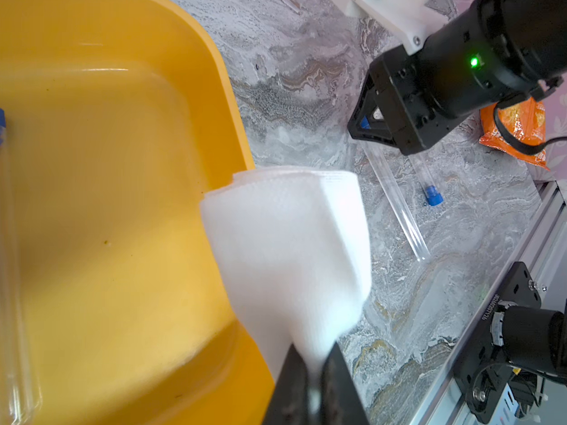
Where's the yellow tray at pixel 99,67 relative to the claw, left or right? left
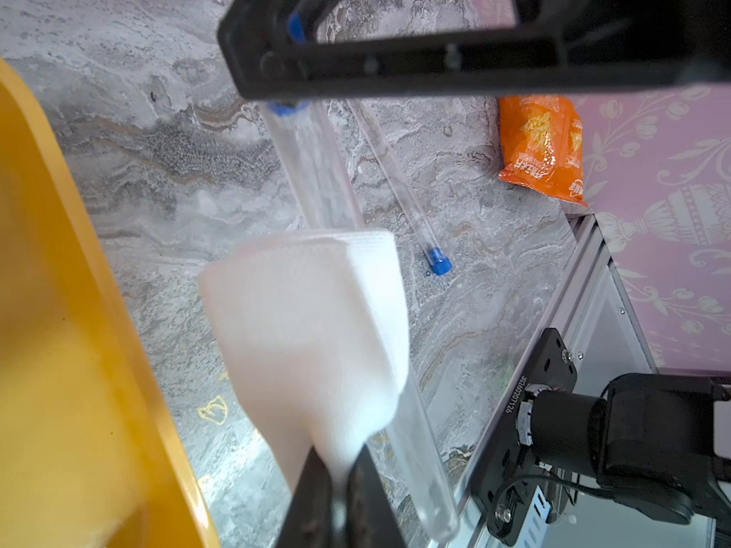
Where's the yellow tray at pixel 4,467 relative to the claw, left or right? left
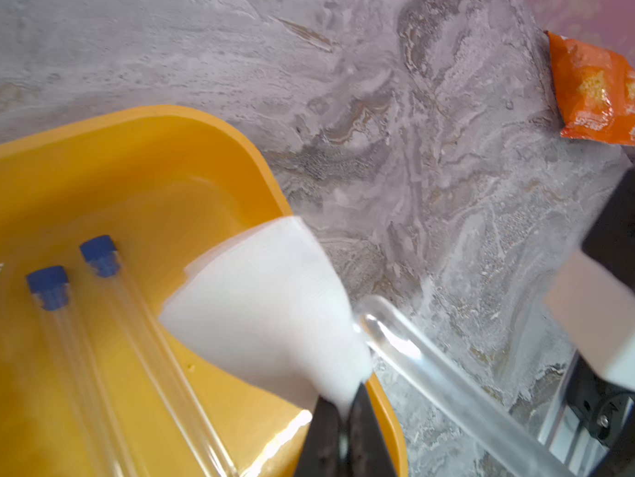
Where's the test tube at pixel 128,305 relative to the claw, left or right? left
